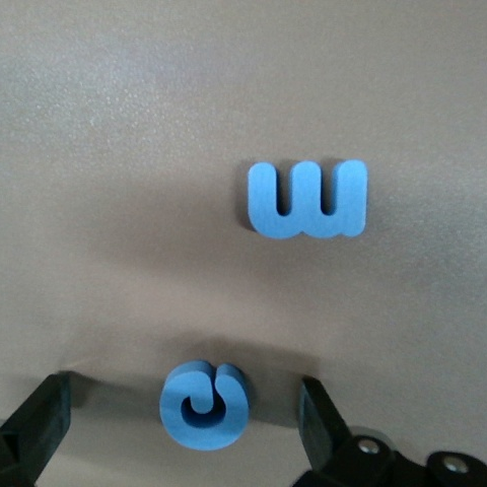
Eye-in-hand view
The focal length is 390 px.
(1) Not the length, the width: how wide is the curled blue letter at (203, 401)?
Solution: ~1.2 inches
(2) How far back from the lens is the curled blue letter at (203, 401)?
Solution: ~5.4 inches
